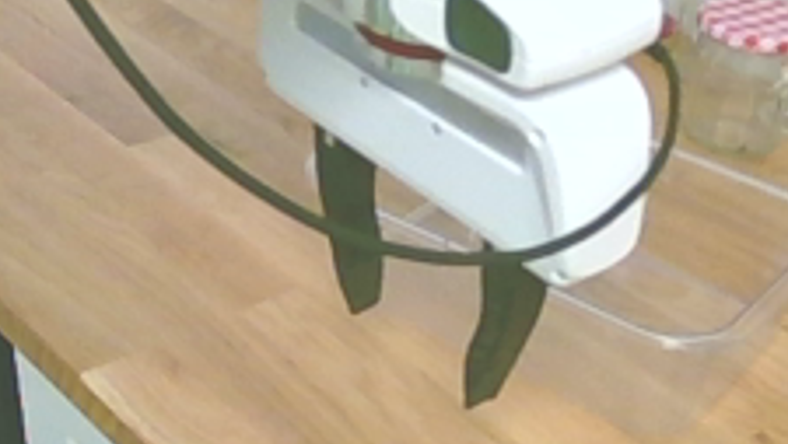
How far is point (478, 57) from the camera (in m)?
0.463
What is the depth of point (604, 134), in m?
0.471
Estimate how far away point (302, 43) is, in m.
0.569
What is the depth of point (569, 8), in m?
0.455
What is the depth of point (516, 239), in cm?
51.0
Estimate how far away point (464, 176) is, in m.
0.520
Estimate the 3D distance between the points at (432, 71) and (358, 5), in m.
0.042
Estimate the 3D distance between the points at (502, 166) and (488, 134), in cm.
1.3
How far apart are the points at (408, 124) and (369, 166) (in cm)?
6.7
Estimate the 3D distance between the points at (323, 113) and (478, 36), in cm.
13.5
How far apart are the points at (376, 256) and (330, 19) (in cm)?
12.1
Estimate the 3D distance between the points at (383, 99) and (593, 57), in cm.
11.3
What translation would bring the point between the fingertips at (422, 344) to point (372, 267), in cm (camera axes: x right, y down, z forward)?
-2.3, -3.6, 1.1
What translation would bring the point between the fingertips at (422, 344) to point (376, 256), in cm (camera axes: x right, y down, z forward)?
-2.1, -4.1, 0.9
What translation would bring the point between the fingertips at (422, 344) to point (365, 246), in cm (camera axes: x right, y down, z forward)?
-2.6, -4.5, 0.0
